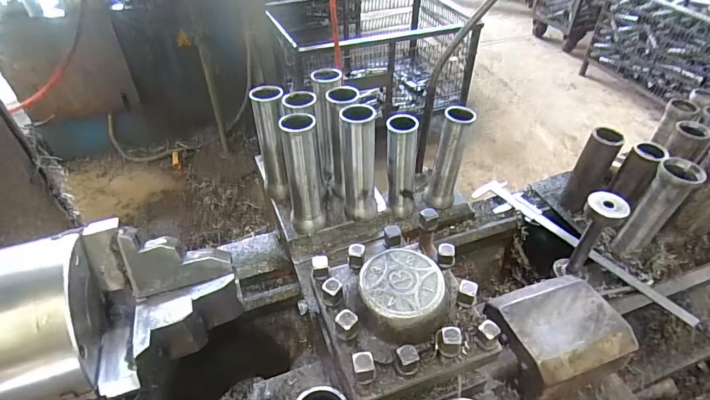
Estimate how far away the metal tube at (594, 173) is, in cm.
75.7
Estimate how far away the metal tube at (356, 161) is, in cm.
63.5
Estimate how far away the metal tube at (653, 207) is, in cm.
67.3
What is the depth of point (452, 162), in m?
0.718
